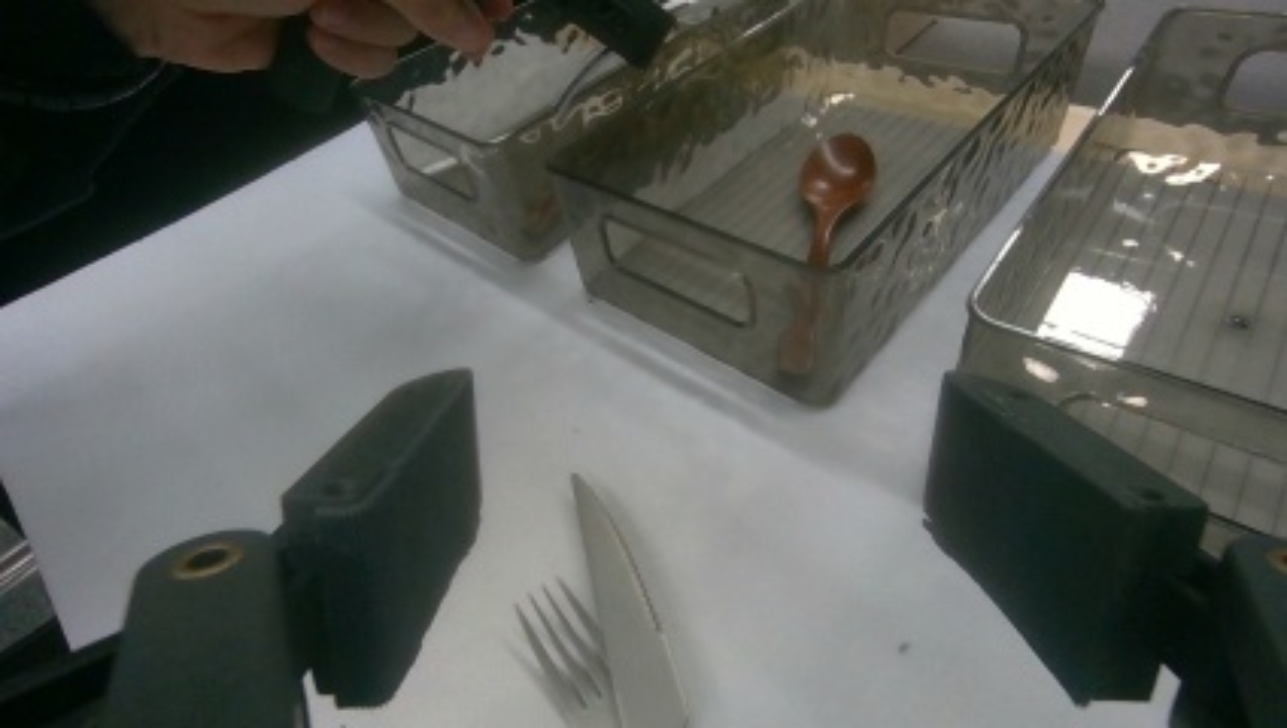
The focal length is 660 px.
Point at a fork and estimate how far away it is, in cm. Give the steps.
Pixel: (578, 677)
Edge pixels: (543, 673), (598, 647)
Span in pixels = √((598 − 543)² + (673 − 647)²) = 61 px
Actual span ≈ 2.0 cm
Depth = focal length × actual span / span in pixels = 660 × 2.0 / 61 = 21.6 cm
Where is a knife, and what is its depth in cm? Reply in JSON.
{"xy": [651, 702], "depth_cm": 19.7}
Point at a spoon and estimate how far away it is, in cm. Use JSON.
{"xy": [839, 174], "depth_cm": 35.6}
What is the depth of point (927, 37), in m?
0.402
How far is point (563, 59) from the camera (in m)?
0.512
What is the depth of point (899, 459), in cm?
25.6
